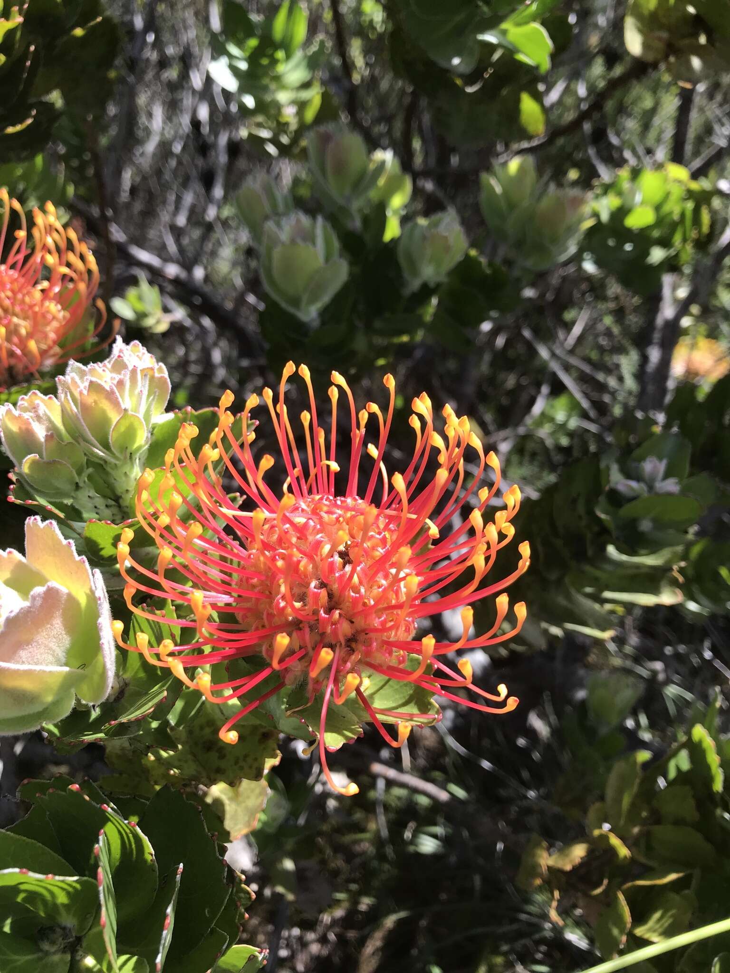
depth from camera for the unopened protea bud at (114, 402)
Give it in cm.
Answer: 20.3 cm
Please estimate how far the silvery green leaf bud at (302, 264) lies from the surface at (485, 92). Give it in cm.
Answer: 12.6 cm
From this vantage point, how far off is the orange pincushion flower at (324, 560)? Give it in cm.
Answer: 21.1 cm
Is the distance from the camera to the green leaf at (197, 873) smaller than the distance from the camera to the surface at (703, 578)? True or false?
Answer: true
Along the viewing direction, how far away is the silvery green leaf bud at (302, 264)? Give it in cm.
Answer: 30.9 cm
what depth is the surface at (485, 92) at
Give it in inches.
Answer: 14.1 in
